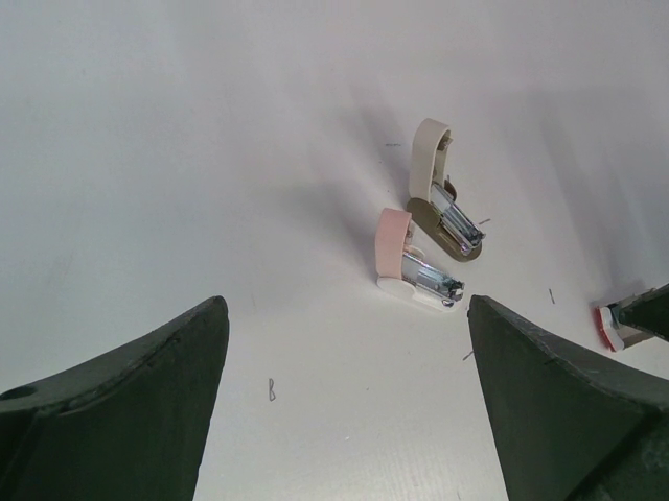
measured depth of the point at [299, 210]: 0.29 metres.
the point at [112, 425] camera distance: 0.08 metres.
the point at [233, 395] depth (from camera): 0.25 metres.
